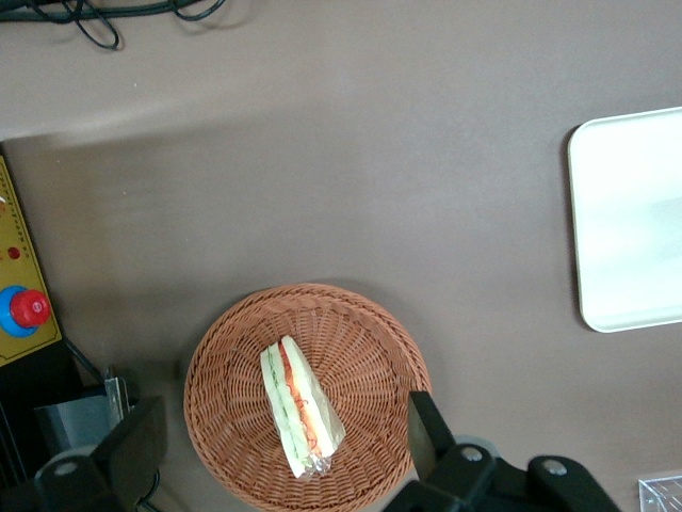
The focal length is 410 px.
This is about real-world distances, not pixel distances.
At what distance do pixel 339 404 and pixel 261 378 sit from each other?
104mm

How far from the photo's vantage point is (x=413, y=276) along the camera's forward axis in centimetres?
52.3

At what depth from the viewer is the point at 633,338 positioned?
1.751ft

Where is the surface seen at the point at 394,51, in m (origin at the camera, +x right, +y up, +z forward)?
(0.061, 0.250, 0.492)

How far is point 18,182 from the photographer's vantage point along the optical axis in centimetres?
50.7

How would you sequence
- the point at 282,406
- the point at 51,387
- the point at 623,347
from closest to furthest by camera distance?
the point at 282,406
the point at 51,387
the point at 623,347

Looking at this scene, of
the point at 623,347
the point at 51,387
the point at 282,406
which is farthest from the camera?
the point at 623,347

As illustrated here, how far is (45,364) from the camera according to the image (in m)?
0.478

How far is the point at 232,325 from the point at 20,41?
0.419 m

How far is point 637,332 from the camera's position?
53.3cm

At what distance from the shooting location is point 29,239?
500 mm

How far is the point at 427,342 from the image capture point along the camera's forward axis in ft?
1.750

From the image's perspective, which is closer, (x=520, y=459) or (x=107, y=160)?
(x=107, y=160)

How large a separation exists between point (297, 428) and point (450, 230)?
292 millimetres

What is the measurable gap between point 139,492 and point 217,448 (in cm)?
42.8

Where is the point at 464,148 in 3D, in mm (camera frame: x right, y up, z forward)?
(147, 138, 505)

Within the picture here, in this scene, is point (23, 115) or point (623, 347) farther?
point (623, 347)

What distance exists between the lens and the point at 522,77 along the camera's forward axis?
0.496 metres

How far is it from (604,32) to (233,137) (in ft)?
1.514

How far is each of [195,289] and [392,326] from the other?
0.828ft

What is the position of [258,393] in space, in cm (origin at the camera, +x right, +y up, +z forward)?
(-10.8, -16.7, 52.3)

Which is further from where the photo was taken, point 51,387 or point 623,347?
point 623,347

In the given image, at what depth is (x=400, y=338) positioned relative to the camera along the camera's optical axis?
0.472 meters
